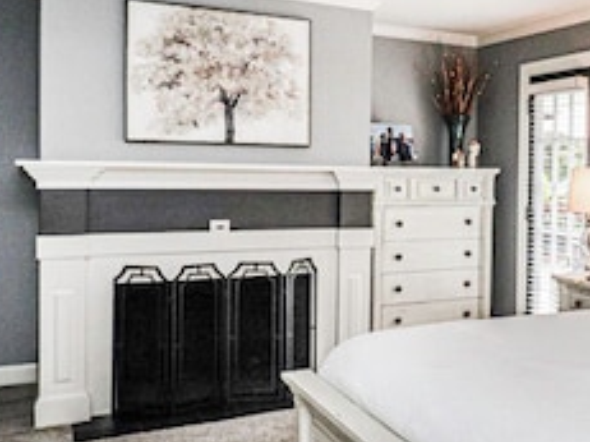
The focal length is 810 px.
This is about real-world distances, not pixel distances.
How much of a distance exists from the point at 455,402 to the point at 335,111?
3218 mm

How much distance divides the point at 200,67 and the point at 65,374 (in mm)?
1790

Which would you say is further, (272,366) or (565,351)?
(272,366)

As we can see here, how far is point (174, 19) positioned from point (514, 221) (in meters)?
2.59

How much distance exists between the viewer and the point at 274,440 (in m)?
4.10

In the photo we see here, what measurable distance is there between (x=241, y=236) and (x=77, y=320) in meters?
0.95

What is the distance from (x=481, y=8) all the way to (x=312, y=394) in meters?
3.24

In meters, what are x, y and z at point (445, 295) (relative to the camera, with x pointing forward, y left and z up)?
(5.43, -1.02, -0.50)

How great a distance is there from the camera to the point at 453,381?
2288 millimetres

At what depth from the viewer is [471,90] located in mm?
5872

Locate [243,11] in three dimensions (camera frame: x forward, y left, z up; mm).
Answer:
(4914, 263, 1218)

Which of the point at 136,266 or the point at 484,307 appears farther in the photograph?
the point at 484,307

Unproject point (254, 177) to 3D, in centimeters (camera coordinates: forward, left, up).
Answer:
(489, 20, 25)

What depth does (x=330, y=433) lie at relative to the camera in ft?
8.85

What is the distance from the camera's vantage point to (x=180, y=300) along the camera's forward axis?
4.78 meters

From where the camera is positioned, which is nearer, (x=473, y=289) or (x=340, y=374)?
(x=340, y=374)

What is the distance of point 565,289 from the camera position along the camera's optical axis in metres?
4.42

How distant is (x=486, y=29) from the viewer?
5.79 metres

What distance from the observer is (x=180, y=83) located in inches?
189

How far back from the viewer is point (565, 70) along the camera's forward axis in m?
5.06

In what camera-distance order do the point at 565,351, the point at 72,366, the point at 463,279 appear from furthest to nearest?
the point at 463,279 → the point at 72,366 → the point at 565,351

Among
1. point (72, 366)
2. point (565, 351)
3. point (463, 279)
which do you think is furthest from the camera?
point (463, 279)

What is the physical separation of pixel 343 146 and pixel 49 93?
1.64 metres
